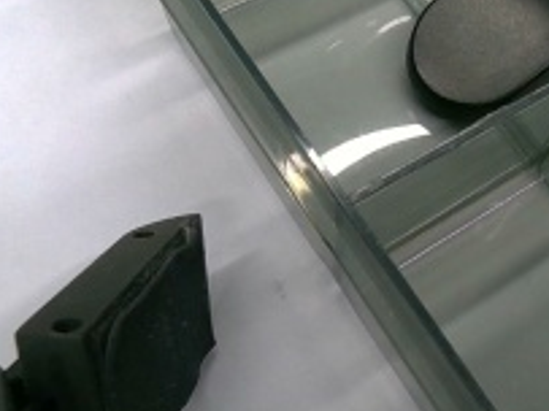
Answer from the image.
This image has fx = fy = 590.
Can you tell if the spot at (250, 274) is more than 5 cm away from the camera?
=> yep
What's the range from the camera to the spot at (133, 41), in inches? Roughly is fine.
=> about 5 in
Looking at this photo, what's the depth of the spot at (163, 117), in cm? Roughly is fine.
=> about 12 cm
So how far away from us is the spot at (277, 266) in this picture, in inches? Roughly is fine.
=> about 4 in
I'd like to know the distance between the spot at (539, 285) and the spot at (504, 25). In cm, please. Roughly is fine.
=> about 5 cm
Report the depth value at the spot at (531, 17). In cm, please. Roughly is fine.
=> about 11 cm
